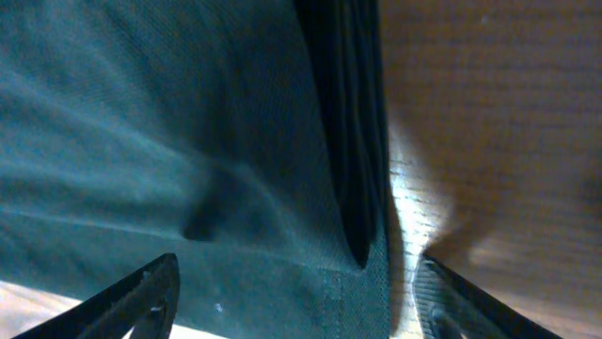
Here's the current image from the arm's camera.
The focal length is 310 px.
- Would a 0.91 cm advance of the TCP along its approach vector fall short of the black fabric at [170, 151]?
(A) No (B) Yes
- B
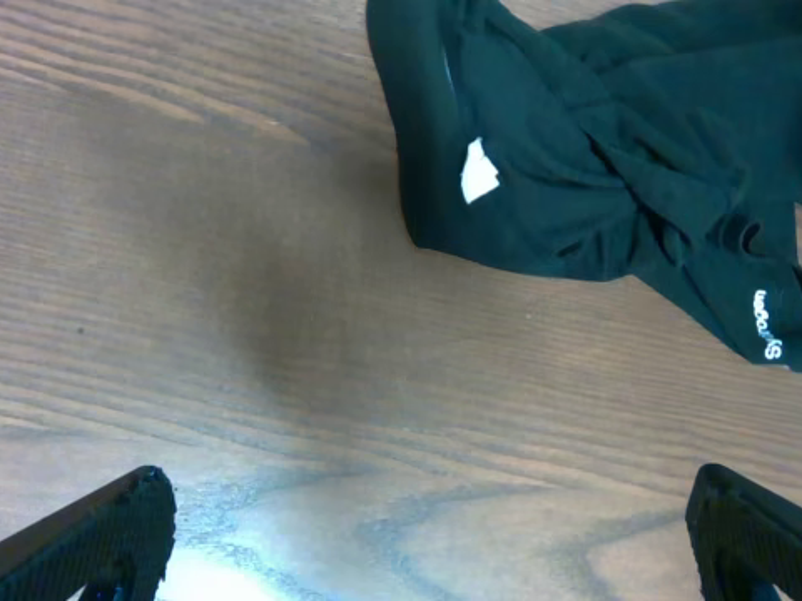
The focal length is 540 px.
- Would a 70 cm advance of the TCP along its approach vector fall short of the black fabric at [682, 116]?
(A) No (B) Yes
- A
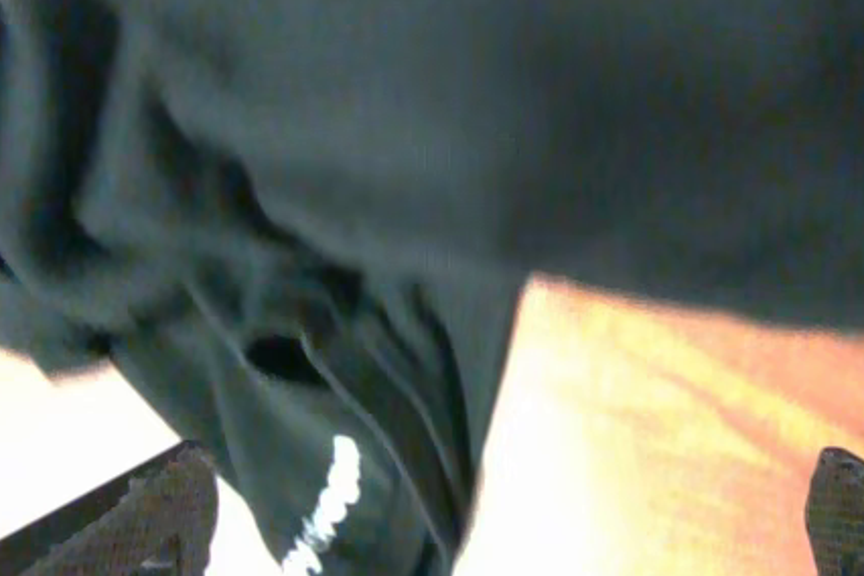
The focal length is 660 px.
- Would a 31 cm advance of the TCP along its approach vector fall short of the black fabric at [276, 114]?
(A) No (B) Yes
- A
